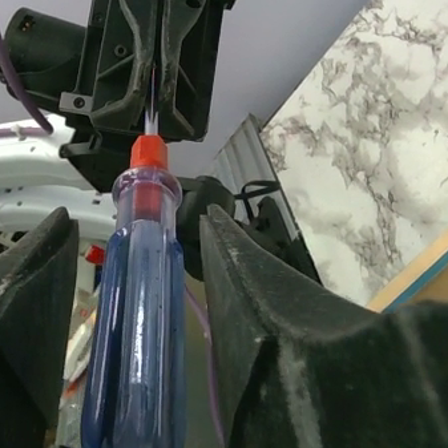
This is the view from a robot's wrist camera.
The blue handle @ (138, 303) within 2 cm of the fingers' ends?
no
